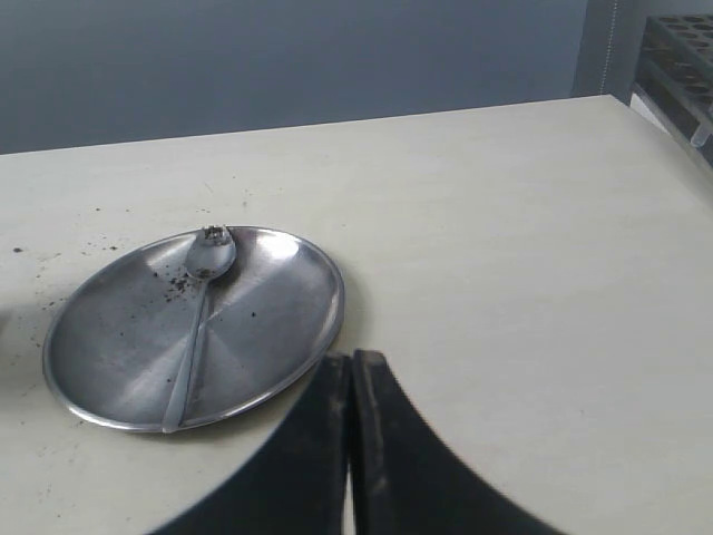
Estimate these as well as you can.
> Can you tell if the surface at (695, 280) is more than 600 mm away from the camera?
no
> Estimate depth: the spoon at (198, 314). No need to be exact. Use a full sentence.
The z-distance from the camera to the spoon at (198, 314) is 404 mm.
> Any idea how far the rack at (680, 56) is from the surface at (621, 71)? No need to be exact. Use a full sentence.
The actual distance between the rack at (680, 56) and the surface at (621, 71) is close to 338 mm.
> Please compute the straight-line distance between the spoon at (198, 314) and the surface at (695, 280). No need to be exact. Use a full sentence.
The 3D distance between the spoon at (198, 314) and the surface at (695, 280) comes to 362 mm.
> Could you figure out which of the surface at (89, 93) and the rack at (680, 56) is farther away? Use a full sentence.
When the surface at (89, 93) and the rack at (680, 56) are compared by camera distance, the farther is the surface at (89, 93).
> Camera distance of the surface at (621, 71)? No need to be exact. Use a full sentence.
The z-distance from the camera to the surface at (621, 71) is 860 mm.
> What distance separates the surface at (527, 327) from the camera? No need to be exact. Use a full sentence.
The camera is separated from the surface at (527, 327) by 376 mm.
